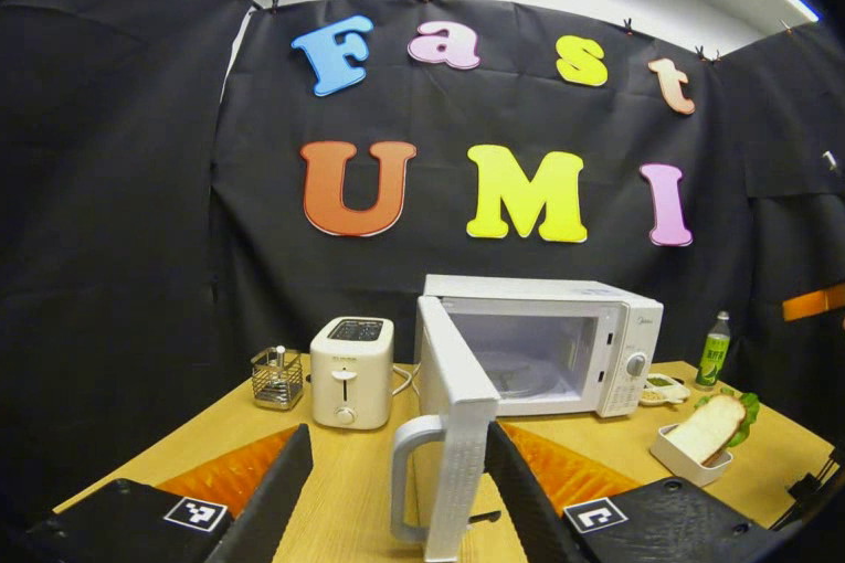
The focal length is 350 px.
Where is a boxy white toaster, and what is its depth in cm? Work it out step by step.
Location: (351, 347)
Opposite edges: (311, 370), (390, 374)
Apparent size = √((390 − 311)² + (374 − 370)²) = 79 px
Actual size ≈ 11.0 cm
Depth = focal length × actual size ÷ apparent size = 350 × 11.0 ÷ 79 = 48.7 cm
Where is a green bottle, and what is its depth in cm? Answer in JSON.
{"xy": [705, 371], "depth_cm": 53.9}
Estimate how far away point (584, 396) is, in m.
0.490
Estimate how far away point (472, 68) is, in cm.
84.0
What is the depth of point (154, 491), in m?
0.063
